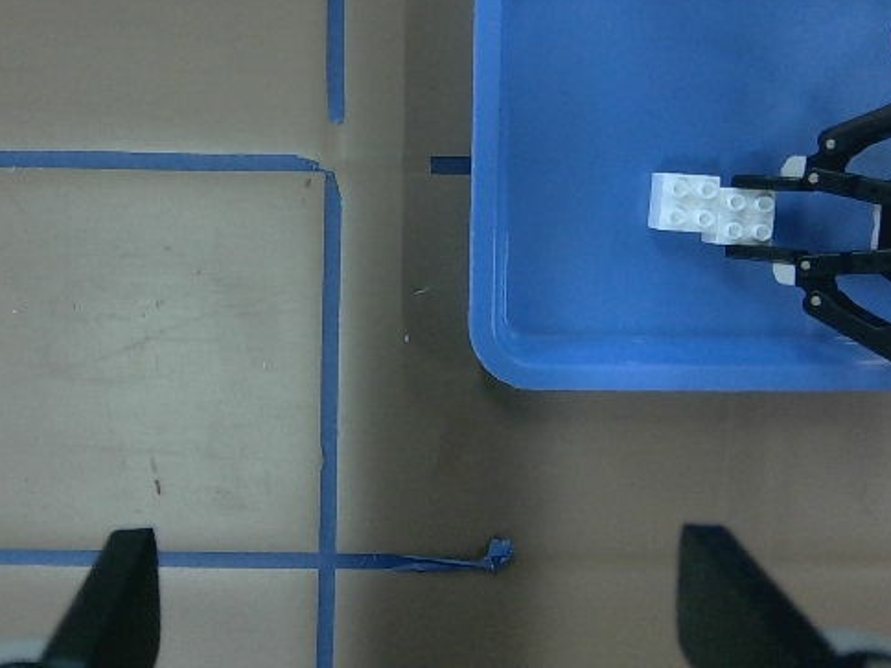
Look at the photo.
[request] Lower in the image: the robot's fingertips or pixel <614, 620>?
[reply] Pixel <614, 620> is lower in the image.
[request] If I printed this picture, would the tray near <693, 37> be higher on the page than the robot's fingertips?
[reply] Yes.
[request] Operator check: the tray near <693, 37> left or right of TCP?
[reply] Easy: right.
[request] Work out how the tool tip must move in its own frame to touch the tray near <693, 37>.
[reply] It's 0.178 meters to the right, 0.130 meters up and 0.347 meters forward.
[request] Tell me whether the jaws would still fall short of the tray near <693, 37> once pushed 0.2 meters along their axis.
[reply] yes
